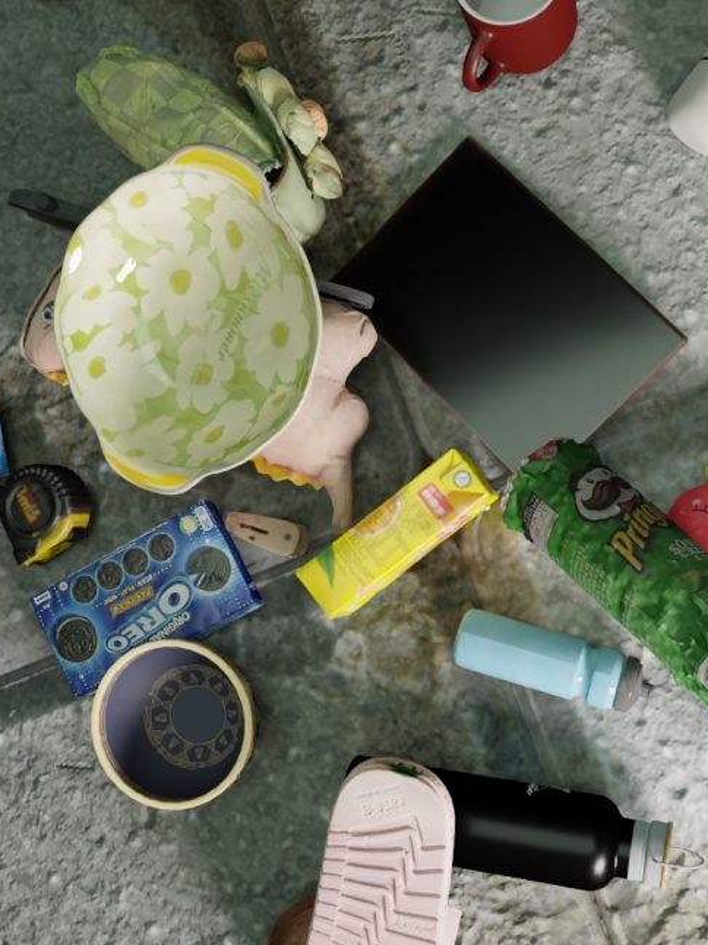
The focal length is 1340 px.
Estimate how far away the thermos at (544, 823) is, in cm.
86.5
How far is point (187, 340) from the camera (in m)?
0.826
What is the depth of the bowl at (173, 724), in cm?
91.7
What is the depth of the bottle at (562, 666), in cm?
87.6
